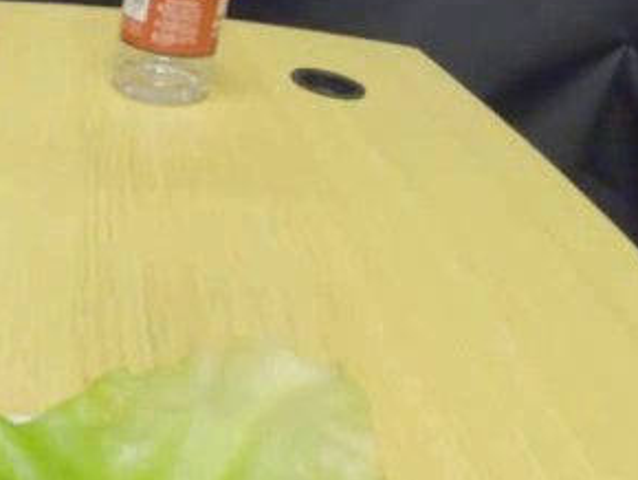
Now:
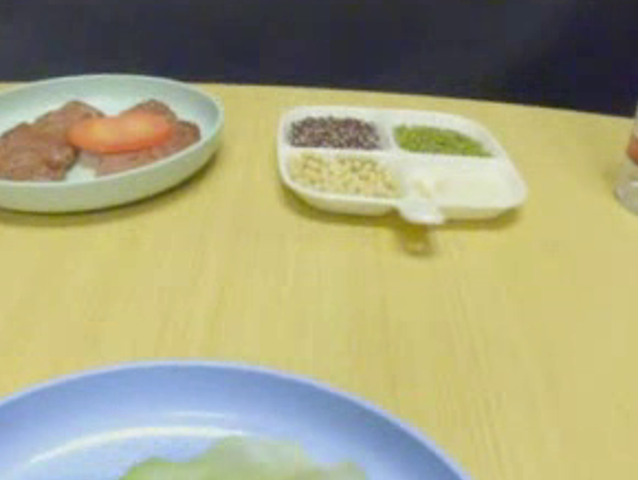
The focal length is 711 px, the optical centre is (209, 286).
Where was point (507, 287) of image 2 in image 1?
out of view
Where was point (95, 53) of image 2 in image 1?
out of view
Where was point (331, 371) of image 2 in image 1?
out of view
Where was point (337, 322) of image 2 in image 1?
out of view
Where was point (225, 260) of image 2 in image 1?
out of view
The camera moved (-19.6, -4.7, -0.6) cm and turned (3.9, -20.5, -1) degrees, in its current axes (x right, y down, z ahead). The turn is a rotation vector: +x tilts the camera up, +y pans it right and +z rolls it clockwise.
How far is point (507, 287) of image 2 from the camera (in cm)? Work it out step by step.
Same point in image 1: out of view, so can't triangulate
Depth by eye ≈ 35.6 cm
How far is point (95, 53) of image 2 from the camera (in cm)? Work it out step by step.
Same point in image 1: out of view, so can't triangulate
Depth by eye ≈ 71.3 cm
